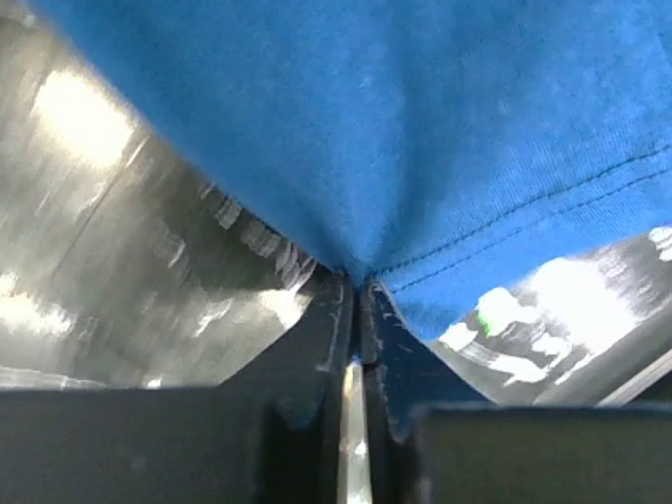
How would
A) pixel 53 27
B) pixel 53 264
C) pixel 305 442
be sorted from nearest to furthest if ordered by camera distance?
1. pixel 305 442
2. pixel 53 27
3. pixel 53 264

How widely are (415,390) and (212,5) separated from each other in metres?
0.079

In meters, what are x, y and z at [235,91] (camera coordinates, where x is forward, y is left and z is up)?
(0.122, 0.020, 0.032)

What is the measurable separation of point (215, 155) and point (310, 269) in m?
0.037

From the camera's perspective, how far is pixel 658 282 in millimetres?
171

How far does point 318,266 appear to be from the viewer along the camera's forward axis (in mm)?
149

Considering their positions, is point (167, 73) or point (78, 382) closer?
point (167, 73)

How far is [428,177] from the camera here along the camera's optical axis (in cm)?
13.2

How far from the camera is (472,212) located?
0.133 m

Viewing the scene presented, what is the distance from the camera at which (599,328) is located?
175mm

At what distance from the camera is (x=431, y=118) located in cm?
12.8

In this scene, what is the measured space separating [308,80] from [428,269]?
0.049 m

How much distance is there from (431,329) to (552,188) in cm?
4.8

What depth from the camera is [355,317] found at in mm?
119

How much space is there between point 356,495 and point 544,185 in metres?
0.111

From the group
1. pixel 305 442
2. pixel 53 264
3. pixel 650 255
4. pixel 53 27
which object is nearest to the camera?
pixel 305 442

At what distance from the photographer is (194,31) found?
0.116 m

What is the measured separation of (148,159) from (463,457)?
11.1cm

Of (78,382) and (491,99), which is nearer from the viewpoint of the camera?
(491,99)

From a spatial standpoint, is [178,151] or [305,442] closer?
[305,442]

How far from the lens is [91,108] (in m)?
0.122

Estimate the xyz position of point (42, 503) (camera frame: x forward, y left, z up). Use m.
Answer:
(0.032, 0.015, -0.012)

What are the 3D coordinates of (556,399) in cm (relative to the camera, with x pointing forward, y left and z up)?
(18.7, -6.7, -4.5)
